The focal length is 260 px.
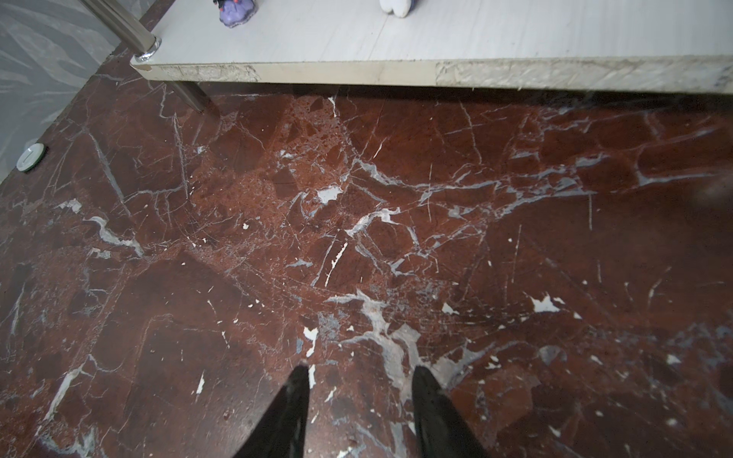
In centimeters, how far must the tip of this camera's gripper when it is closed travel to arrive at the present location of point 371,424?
6.9

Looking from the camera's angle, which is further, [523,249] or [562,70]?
[523,249]

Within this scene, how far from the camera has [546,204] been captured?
0.522ft

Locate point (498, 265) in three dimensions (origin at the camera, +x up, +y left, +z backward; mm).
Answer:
(-19, -84, -154)

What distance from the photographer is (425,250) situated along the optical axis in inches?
6.70

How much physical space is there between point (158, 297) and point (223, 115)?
19.0 centimetres

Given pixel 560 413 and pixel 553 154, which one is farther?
pixel 553 154

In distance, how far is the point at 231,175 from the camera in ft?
0.825

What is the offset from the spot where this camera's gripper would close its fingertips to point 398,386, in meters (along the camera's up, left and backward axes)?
(-0.031, -0.022, -0.051)

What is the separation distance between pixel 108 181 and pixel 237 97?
18.5 centimetres

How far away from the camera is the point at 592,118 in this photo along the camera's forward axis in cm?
17.0

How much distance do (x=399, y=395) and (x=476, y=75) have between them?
0.169 metres

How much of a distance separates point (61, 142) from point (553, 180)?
0.622 meters

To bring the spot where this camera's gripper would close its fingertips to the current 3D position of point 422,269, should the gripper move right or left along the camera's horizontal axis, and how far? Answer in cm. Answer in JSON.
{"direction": "right", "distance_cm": 4.1}

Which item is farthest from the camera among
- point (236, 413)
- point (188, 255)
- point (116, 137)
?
point (116, 137)

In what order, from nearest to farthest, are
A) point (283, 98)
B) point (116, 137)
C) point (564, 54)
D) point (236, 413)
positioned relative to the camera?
1. point (564, 54)
2. point (236, 413)
3. point (283, 98)
4. point (116, 137)

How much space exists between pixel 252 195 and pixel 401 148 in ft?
0.447

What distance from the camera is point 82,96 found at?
0.429 meters

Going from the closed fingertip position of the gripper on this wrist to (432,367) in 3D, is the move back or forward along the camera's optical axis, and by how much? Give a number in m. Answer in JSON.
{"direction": "forward", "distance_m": 0.050}

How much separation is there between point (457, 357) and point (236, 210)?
8.06 inches

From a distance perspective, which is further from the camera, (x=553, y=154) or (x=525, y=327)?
(x=553, y=154)

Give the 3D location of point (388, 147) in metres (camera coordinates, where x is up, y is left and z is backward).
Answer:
(0.063, -0.025, -0.209)

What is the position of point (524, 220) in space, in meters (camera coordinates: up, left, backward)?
(0.006, -0.103, -0.159)

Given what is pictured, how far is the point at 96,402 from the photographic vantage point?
200 mm

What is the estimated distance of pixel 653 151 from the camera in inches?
6.01

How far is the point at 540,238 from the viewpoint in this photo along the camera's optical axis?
153 millimetres

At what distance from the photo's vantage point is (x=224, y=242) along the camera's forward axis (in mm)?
222
